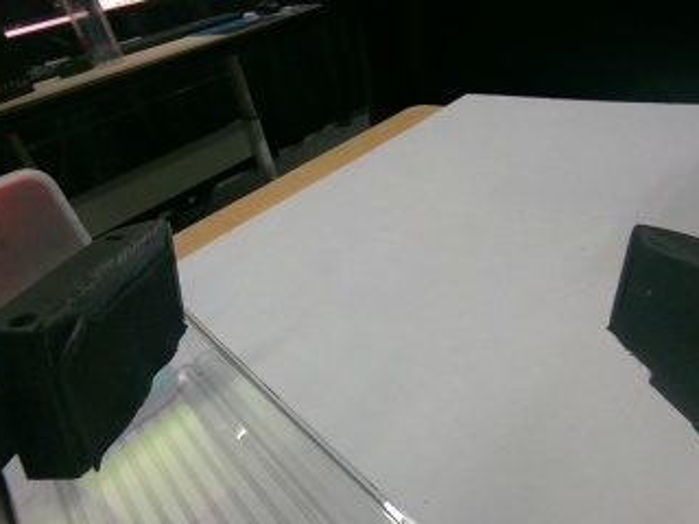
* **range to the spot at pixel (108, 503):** 0.238 m
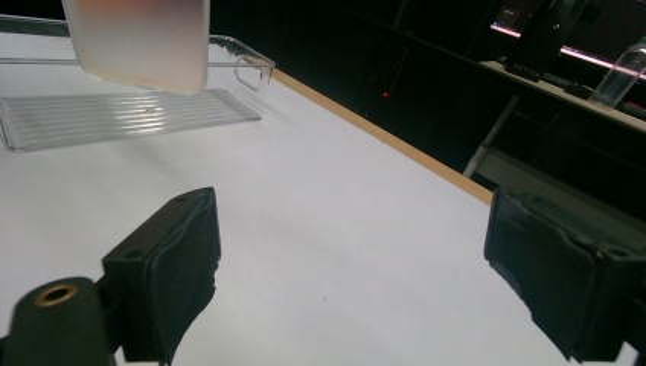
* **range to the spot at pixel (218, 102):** 0.429 m
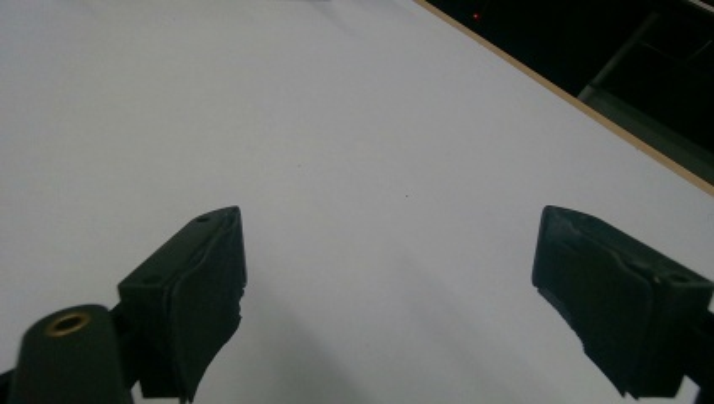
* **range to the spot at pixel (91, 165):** 0.156 m
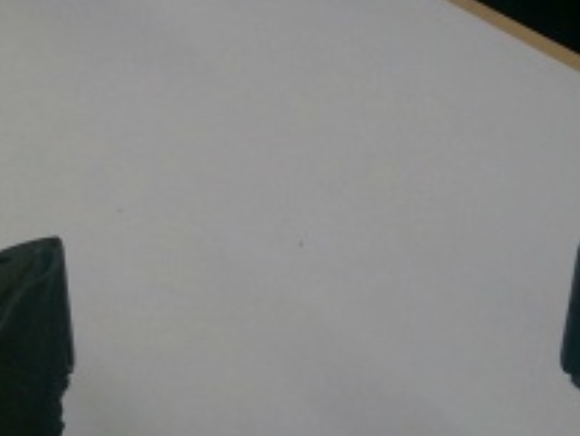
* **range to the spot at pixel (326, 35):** 0.342 m
